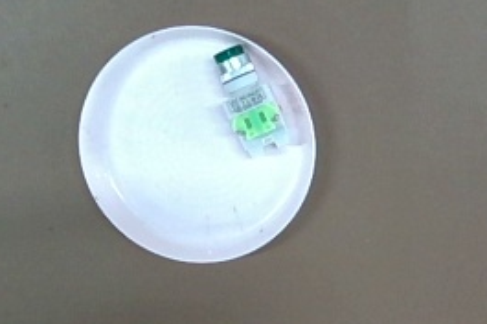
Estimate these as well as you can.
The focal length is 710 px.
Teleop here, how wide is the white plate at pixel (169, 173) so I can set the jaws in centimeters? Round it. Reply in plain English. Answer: Looks like 19 centimeters.
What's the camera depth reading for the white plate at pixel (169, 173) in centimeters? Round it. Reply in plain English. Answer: Roughly 57 centimeters from the viewpoint.
